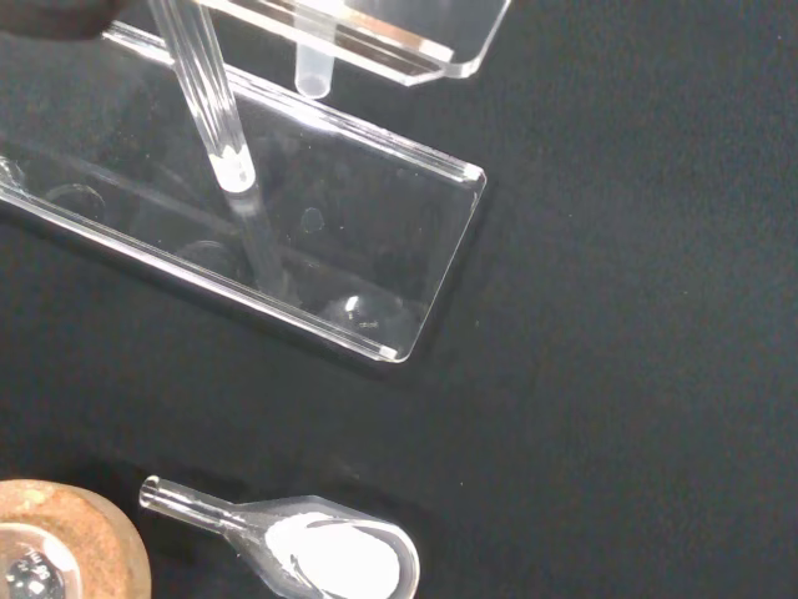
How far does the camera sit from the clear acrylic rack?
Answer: 34.1 cm
